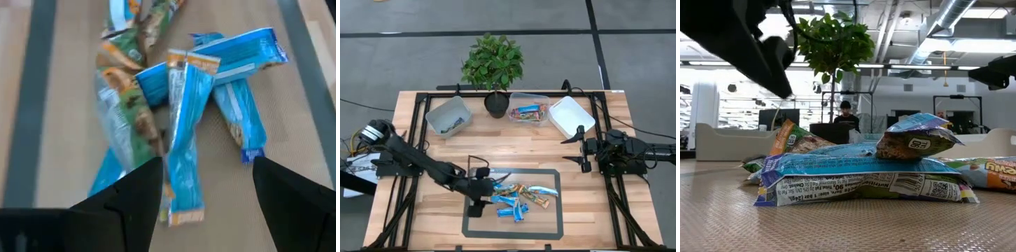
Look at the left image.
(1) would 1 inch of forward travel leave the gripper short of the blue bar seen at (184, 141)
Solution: Yes.
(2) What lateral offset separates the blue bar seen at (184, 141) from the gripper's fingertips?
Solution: About 14 millimeters to the left.
